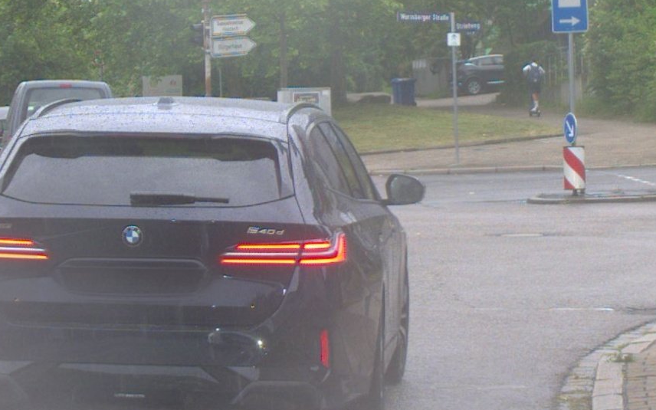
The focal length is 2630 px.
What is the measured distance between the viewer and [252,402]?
10009 millimetres

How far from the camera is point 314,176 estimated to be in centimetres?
1004

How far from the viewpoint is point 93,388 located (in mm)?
10029

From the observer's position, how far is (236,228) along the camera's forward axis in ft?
33.0

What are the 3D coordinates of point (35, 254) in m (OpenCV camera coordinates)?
(-1.13, 0.19, 10.16)

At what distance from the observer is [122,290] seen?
32.4 feet

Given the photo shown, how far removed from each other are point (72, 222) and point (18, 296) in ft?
1.20

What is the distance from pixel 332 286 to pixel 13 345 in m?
1.26

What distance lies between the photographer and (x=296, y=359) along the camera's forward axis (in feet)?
33.0

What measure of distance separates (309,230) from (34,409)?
126cm

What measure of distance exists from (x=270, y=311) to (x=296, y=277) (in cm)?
17

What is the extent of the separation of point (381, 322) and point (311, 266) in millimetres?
344

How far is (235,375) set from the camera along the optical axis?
32.9 ft

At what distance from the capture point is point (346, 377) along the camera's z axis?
10104 mm

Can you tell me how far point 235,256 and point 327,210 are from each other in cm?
39

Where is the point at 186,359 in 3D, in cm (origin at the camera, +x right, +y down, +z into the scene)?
(-54, 59, 1001)

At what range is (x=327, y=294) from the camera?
10.1 m

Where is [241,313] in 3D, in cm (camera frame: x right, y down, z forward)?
(-33, 41, 1007)
